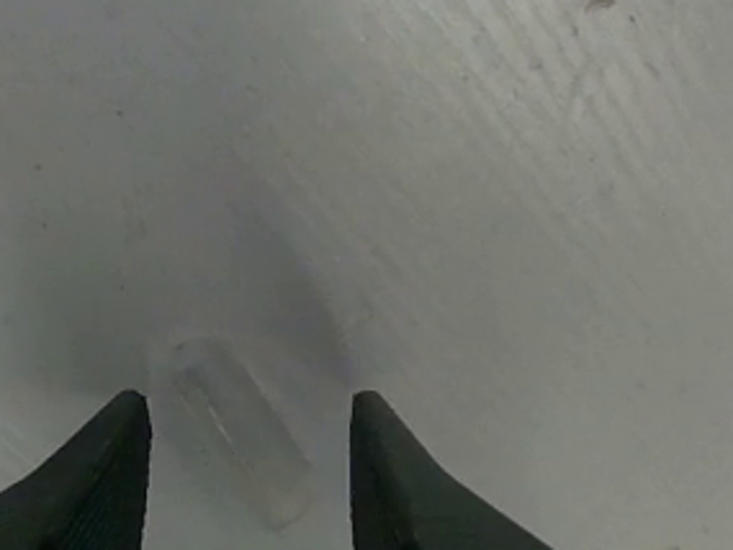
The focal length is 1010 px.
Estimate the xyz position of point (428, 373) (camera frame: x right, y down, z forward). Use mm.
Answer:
(9, 16, 158)

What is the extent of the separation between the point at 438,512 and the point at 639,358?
0.072m

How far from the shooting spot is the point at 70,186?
0.137m

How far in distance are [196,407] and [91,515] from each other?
4.9cm

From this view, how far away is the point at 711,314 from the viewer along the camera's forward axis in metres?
0.160

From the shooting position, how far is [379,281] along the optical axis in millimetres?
150

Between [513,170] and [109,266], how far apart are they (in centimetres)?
5.9

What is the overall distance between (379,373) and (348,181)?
0.106ft

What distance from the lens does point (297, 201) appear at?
143 mm

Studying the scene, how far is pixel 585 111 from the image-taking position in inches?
5.64

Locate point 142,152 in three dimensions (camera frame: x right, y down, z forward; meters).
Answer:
(-0.031, -0.017, 0.137)

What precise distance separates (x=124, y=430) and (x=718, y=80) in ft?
0.312

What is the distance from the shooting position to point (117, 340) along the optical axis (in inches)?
5.83

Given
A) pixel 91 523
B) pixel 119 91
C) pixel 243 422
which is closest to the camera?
pixel 91 523

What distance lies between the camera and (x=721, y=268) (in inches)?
6.18

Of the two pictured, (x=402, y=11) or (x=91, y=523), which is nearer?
(x=91, y=523)

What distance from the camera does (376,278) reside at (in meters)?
0.150

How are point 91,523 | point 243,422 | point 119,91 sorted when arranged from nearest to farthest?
point 91,523
point 119,91
point 243,422

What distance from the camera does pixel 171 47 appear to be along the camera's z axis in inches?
5.17

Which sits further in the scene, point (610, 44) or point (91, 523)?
point (610, 44)

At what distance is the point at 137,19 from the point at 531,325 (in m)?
0.074

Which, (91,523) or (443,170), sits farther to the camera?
(443,170)

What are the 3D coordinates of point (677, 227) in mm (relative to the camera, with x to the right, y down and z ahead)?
(46, -7, 153)
